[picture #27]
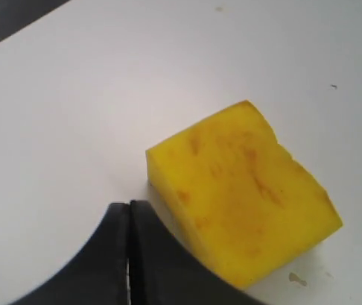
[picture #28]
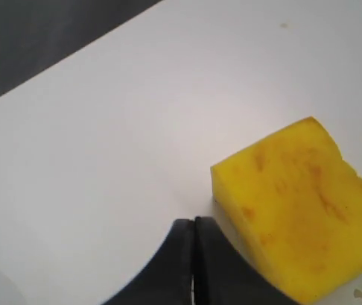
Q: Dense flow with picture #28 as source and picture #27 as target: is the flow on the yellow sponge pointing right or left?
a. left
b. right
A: a.
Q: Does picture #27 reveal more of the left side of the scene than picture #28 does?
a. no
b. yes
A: a.
